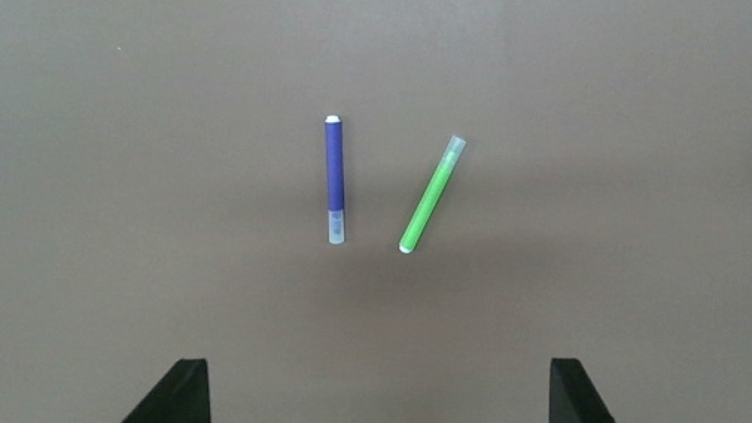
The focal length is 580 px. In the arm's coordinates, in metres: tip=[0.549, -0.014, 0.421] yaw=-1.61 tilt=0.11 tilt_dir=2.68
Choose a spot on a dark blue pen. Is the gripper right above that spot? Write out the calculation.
Dark blue pen: pixel (335, 179)
Spot straight below the gripper: (426, 134)
Error right in the image: about -0.091 m
Error up in the image: about -0.043 m
Image right, in the arm's axes = (cos(yaw), sin(yaw)) = (cos(-1.61), sin(-1.61)) = (-0.039, -0.999)
Image up, in the arm's axes = (-sin(yaw), cos(yaw)) = (0.999, -0.039)
Move = error right * image right + error up * image up = -0.091 * (-0.039, -0.999) + (-0.043) * (0.999, -0.039) = (-0.039, 0.093) m
New position = tip + move = (0.549, -0.014) + (-0.039, 0.093) = (0.510, 0.079) m
Length of the move = sqrt((-0.039)^2 + 0.093^2) = 0.101 m
Lined up (within 0.02 m)? 0.101 >= 0.02, so no
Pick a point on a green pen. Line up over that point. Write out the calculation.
Green pen: pixel (434, 195)
Spot straight below the gripper: (426, 134)
Error right in the image: about 0.007 m
Error up in the image: about -0.061 m
Image right, in the arm's axes = (cos(yaw), sin(yaw)) = (cos(-1.61), sin(-1.61)) = (-0.039, -0.999)
Image up, in the arm's axes = (-sin(yaw), cos(yaw)) = (0.999, -0.039)
Move = error right * image right + error up * image up = 0.007 * (-0.039, -0.999) + (-0.061) * (0.999, -0.039) = (-0.061, -0.005) m
New position = tip + move = (0.549, -0.014) + (-0.061, -0.005) = (0.488, -0.019) m
Length of the move = sqrt((-0.061)^2 + (-0.005)^2) = 0.061 m
Already lined up (within 0.02 m)? 0.061 >= 0.02, so no
